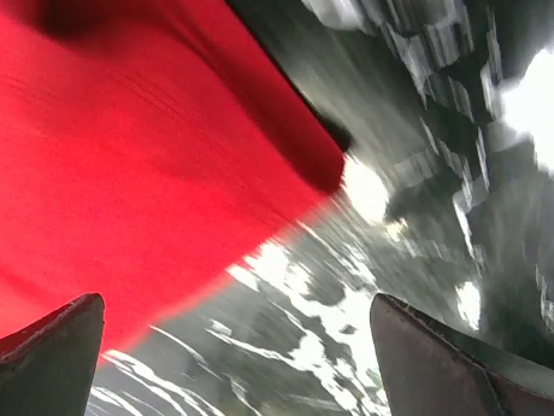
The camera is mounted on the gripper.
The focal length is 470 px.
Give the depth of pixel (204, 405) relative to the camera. Around 26.4 centimeters
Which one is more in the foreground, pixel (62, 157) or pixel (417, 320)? Pixel (417, 320)
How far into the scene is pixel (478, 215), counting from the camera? Around 15.0 centimeters
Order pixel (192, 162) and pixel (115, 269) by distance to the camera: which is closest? Pixel (192, 162)
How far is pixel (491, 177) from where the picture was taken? Around 14.2 centimeters
